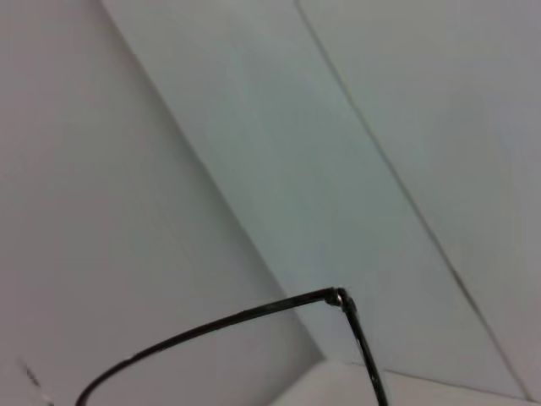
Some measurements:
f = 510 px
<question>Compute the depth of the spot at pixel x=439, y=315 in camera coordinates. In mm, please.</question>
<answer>574 mm</answer>
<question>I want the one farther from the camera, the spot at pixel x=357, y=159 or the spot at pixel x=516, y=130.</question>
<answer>the spot at pixel x=357, y=159</answer>
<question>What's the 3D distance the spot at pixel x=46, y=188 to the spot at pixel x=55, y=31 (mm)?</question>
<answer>226 mm</answer>
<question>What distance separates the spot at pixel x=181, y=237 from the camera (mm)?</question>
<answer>763 mm</answer>
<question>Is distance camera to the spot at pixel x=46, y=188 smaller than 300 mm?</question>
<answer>no</answer>
